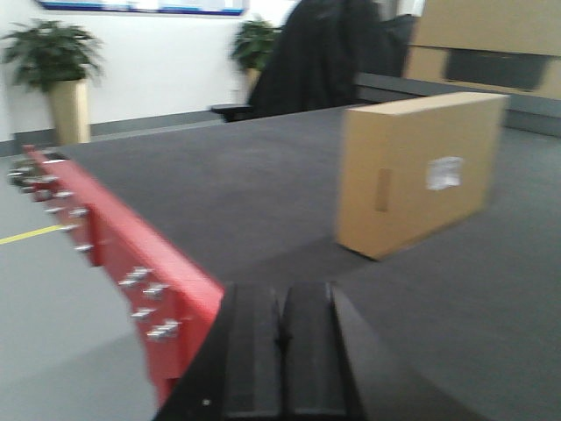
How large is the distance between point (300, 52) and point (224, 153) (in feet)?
3.358

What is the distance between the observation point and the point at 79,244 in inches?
24.74

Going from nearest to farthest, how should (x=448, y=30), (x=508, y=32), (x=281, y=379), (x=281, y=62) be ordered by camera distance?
(x=281, y=379)
(x=508, y=32)
(x=448, y=30)
(x=281, y=62)

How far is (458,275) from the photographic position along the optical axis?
1.453 feet

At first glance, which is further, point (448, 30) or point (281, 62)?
point (281, 62)

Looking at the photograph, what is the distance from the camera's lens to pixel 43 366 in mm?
1249

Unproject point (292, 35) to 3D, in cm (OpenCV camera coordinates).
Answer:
(4.2, -63.4, 171.5)

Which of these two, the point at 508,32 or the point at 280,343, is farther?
the point at 508,32

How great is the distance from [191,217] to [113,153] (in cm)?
30.8

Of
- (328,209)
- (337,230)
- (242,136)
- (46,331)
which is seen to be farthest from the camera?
(46,331)

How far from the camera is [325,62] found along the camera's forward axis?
1.623 m

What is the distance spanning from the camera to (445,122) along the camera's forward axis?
18.04 inches

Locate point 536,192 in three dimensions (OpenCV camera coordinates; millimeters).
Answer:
(387, -6, 668)

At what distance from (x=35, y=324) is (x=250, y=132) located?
1.018m

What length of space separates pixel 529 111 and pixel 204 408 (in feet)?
3.774

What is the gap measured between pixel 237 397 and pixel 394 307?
1.121 feet

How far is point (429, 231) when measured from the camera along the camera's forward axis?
510 mm

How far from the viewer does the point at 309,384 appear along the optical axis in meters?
0.081

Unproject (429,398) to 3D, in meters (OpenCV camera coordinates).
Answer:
(0.024, 0.033, 0.072)

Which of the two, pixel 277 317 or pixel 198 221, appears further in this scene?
pixel 198 221

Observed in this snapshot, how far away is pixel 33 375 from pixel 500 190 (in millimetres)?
1268

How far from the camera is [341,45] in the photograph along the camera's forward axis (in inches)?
62.33

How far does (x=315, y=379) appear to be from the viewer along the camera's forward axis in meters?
0.083
